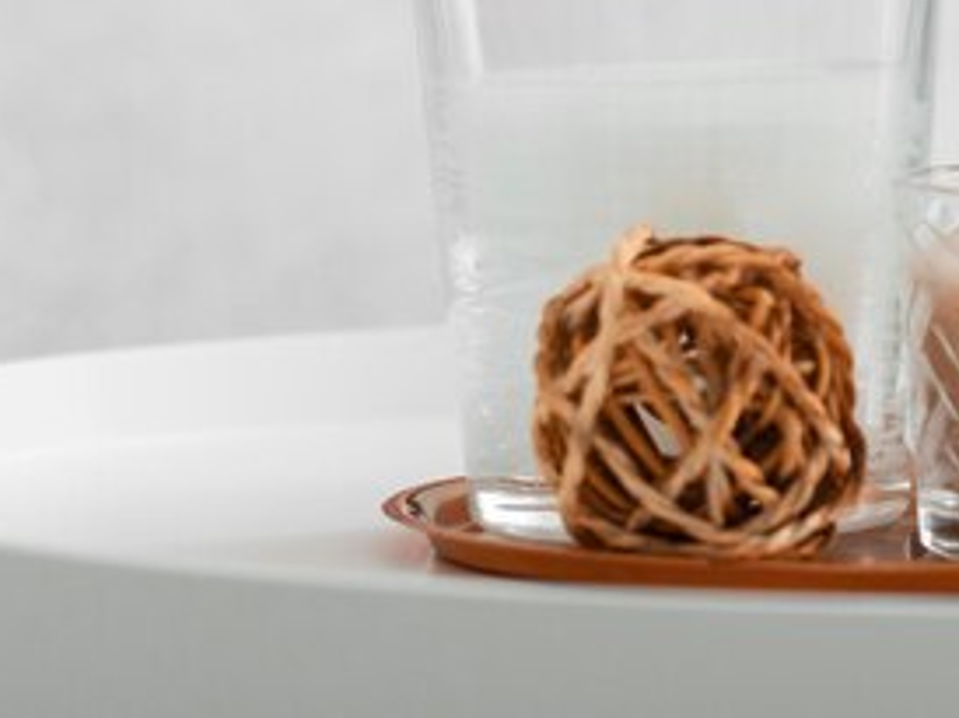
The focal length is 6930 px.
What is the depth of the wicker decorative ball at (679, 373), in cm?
146.2
